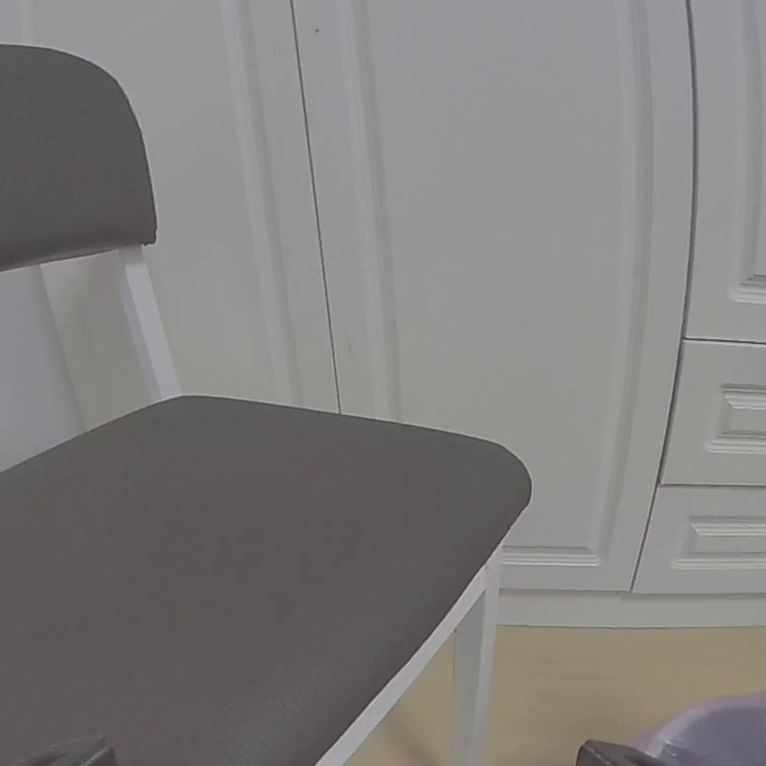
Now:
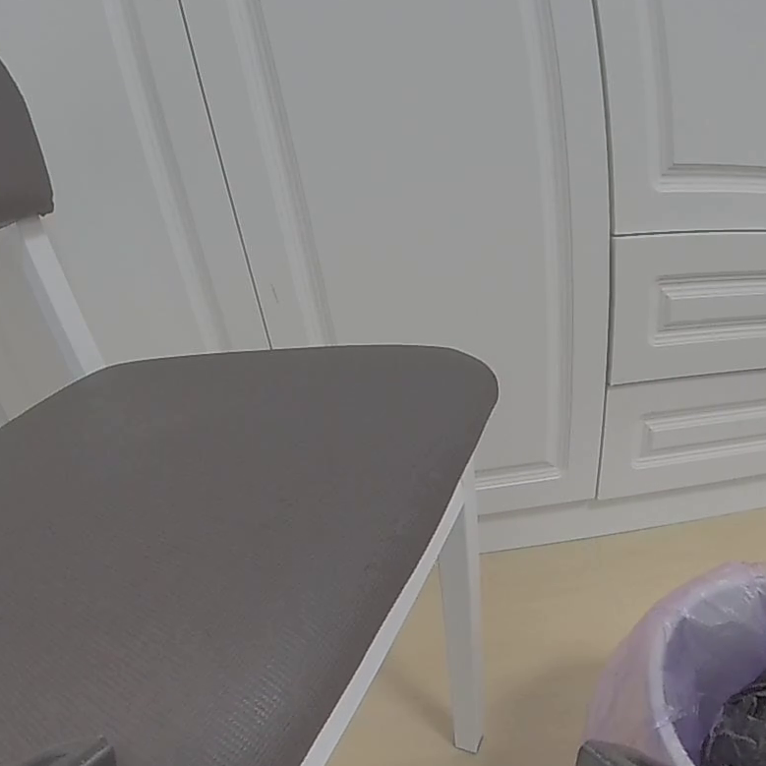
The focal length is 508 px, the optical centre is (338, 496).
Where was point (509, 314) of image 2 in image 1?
[571, 401]
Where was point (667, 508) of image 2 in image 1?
[700, 611]
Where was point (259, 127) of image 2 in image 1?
[356, 190]
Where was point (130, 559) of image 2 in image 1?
[170, 601]
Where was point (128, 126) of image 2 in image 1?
[235, 170]
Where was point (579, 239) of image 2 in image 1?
[649, 338]
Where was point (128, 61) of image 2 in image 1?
[242, 109]
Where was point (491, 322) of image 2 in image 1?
[552, 406]
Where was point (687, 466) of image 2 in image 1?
[727, 573]
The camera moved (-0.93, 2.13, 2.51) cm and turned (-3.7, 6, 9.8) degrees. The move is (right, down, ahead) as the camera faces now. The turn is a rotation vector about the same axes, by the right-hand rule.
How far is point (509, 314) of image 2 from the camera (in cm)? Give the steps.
In image 1: (571, 401)
Lens distortion: too large to triangulate
Depth ~ 54.3 cm
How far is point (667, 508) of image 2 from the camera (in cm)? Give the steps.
In image 1: (700, 611)
Lens distortion: too large to triangulate
Depth ~ 70.1 cm
